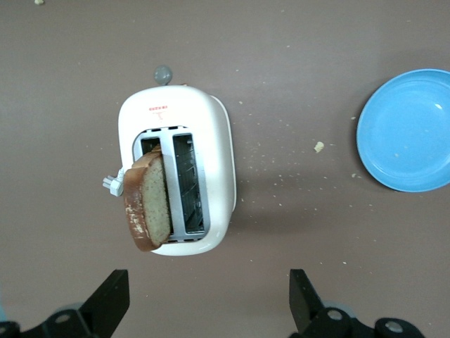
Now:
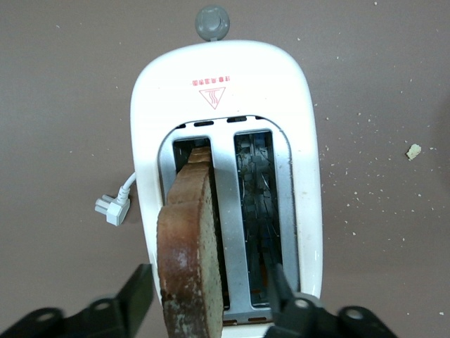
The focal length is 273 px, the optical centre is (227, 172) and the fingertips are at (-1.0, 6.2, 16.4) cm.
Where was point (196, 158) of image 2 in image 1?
[156, 149]
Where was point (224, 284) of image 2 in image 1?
[170, 220]
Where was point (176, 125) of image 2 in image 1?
[141, 131]
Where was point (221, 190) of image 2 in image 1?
[166, 166]
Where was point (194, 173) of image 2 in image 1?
[149, 156]
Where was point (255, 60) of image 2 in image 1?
[181, 97]
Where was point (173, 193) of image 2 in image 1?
[134, 164]
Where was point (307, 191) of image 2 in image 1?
[211, 166]
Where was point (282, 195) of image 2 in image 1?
[199, 169]
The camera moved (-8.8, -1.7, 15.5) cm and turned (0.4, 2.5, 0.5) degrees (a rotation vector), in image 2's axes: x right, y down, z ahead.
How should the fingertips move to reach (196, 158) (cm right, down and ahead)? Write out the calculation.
Match in image 1: (156, 149)
Lens distortion: small
With the camera's turn undone = (156, 149) rotated by (-0.4, -2.5, -0.5) degrees = (143, 151)
Parallax in x = 143 - 196 = -53 px
Pixels from centre = 143 - 227 = -84 px
Depth = (focal length * move right - pixels from centre * move ahead) / parallax = (273 * (-8.8) - (-84) * 15.5) / (-53) = (-2402.4 - (-1302)) / (-53) = -1100.4 / (-53) = 20.8 cm
Right of the camera = (x - centre x) * depth / focal length = (196 - 227) * 20.8 / 273 = -2.4 cm
Down from the camera = (y - centre y) * depth / focal length = (158 - 172) * 20.8 / 273 = -1.1 cm
From the fingertips = (right, down, depth) - fingertips = (-2.4, -1.1, 20.8) - (-1.0, 6.2, 16.4) = (-1.4, -7.3, 4.4) cm
Between the fingers? no
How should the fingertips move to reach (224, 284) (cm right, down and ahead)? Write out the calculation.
Match in image 1: (170, 220)
Lens distortion: small
With the camera's turn undone = (170, 220) rotated by (-0.4, -2.5, -0.5) degrees = (158, 223)
Parallax in x = 158 - 224 = -66 px
Pixels from centre = 158 - 227 = -69 px
Depth = (focal length * move right - pixels from centre * move ahead) / parallax = (273 * (-8.8) - (-69) * 15.5) / (-66) = (-2402.4 - (-1069.5)) / (-66) = -1332.9 / (-66) = 20.2 cm
Right of the camera = (x - centre x) * depth / focal length = (224 - 227) * 20.2 / 273 = -0.2 cm
Down from the camera = (y - centre y) * depth / focal length = (284 - 172) * 20.2 / 273 = 8.3 cm
From the fingertips = (right, down, depth) - fingertips = (-0.2, 8.3, 20.2) - (-1.0, 6.2, 16.4) = (0.8, 2.1, 3.8) cm
Between the fingers? no
